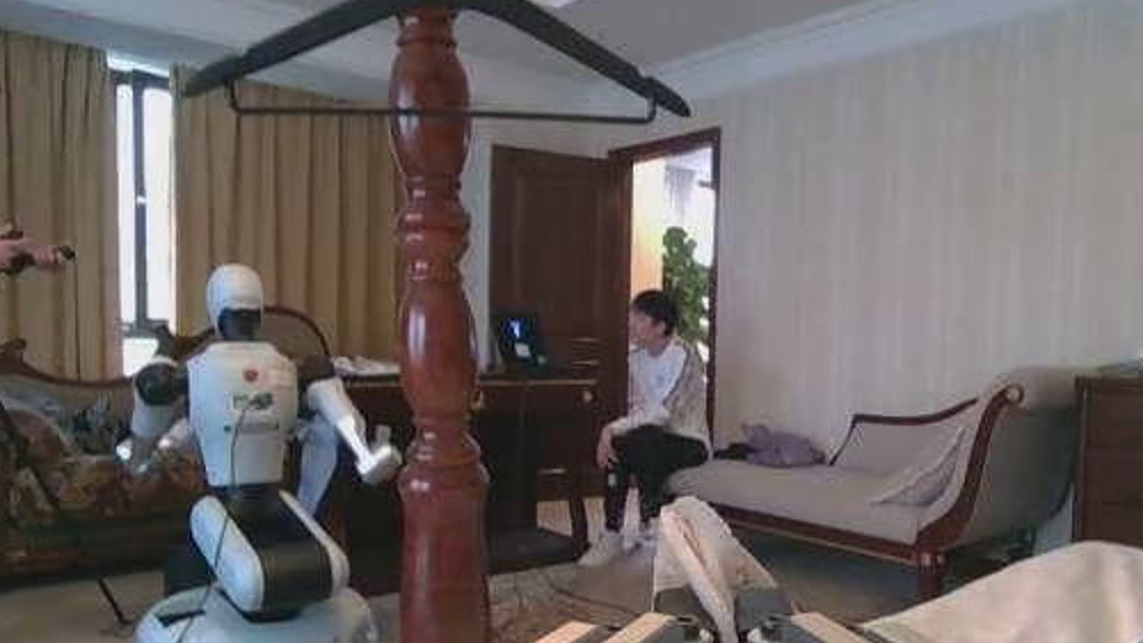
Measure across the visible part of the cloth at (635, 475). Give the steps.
Real size ≈ 45.1 cm
Endpoints: (606, 508), (673, 433)
Size in pixels = √((673 − 606)² + (508 − 433)²) = 101 px
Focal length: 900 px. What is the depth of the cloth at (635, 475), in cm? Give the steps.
Distance = focal length × real size / size in pixels = 900 × 45.1 / 101 = 401.9 cm
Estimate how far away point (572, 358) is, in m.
5.34
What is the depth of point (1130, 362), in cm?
304.2
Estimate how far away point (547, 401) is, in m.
3.74
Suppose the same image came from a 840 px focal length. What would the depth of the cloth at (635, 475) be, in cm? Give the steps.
Distance = focal length × real size / size in pixels = 840 × 45.1 / 101 = 375.1 cm
